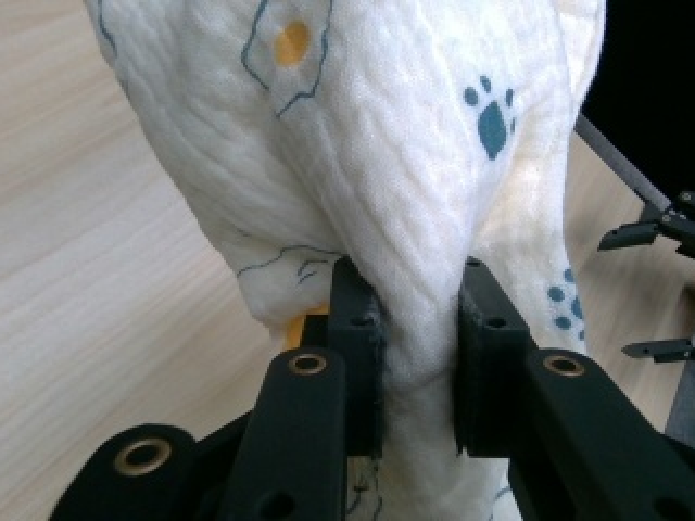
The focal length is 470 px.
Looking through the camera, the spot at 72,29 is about 28.5 centimeters away.
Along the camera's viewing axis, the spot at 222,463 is 6.5 centimeters out.
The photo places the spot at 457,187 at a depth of 8.4 centimeters.
